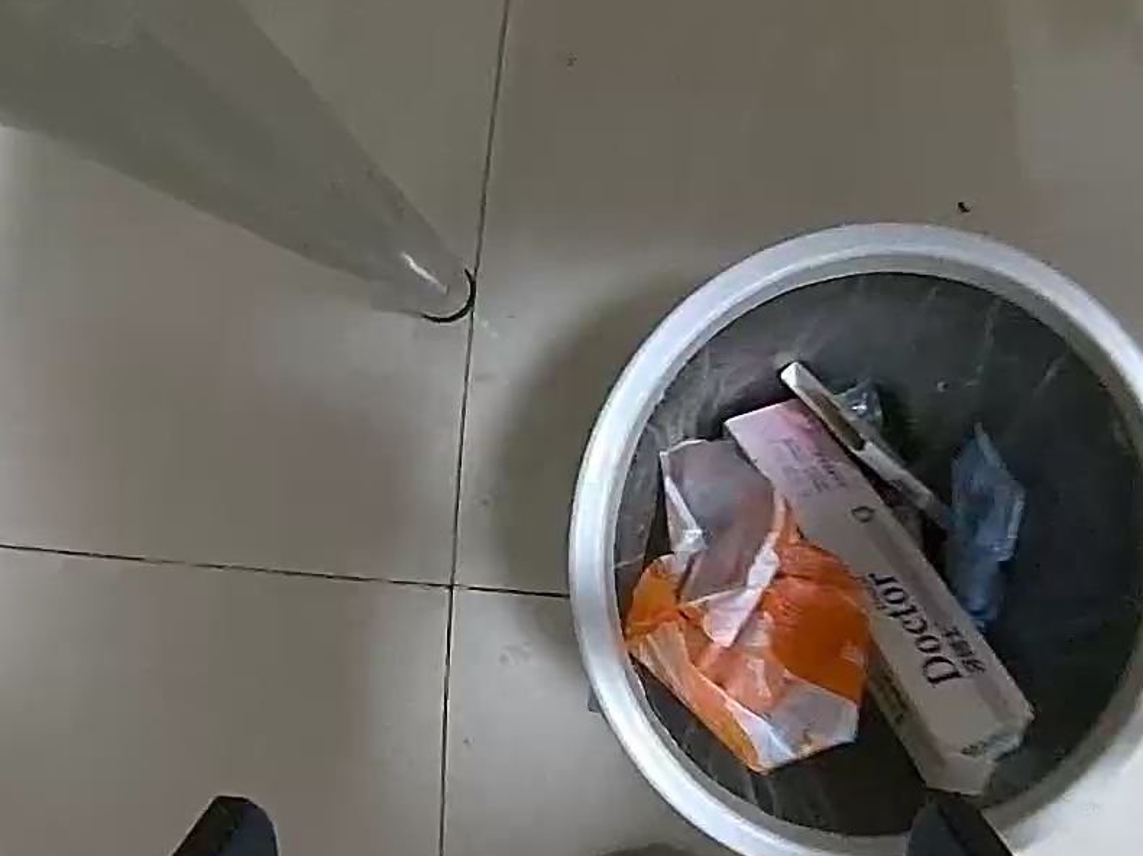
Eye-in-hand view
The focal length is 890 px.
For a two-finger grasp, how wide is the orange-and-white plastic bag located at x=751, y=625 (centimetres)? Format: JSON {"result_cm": 9.9}
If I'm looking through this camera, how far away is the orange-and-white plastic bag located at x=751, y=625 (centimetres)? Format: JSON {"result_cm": 30.4}
